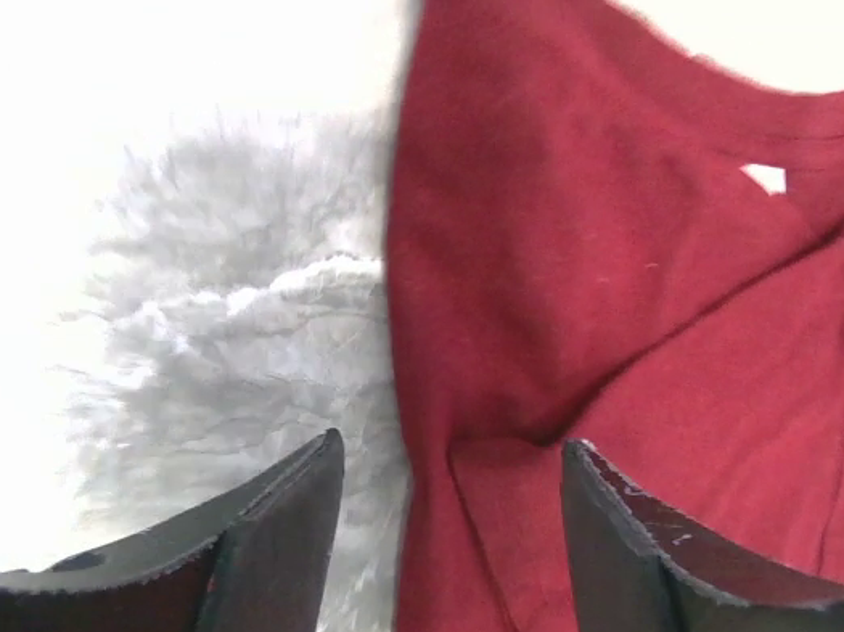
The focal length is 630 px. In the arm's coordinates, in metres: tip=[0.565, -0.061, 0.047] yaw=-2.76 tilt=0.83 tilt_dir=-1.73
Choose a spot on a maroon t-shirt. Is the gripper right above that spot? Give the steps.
Maroon t-shirt: pixel (761, 349)
Where the gripper would land: (411, 427)
Gap right in the image ≈ 0.134 m
Gap up in the image ≈ 0.013 m
Image right, in the arm's axes = (cos(yaw), sin(yaw)) = (cos(-2.76), sin(-2.76)) = (-0.928, -0.372)
Image up, in the arm's axes = (-sin(yaw), cos(yaw)) = (0.372, -0.928)
Move = gap right · image right + gap up · image up = 0.134 · (-0.928, -0.372) + 0.013 · (0.372, -0.928) = (-0.120, -0.062) m
New position = tip + move = (0.565, -0.061) + (-0.120, -0.062) = (0.445, -0.123) m
Distance to move = √((-0.120)² + (-0.062)²) = 0.135 m
Lined up (within 0.02 m)? 0.135 ≥ 0.02, so no
